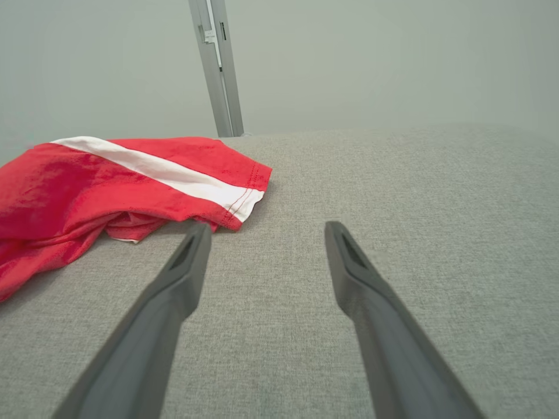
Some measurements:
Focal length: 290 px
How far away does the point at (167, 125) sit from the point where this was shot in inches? 29.8 inches
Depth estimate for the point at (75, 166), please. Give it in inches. 9.4 inches
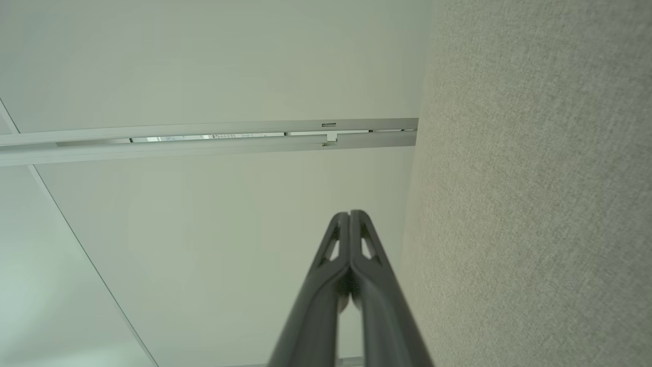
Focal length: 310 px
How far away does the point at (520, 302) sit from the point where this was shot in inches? 8.0 inches
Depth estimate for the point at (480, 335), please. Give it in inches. 10.0 inches
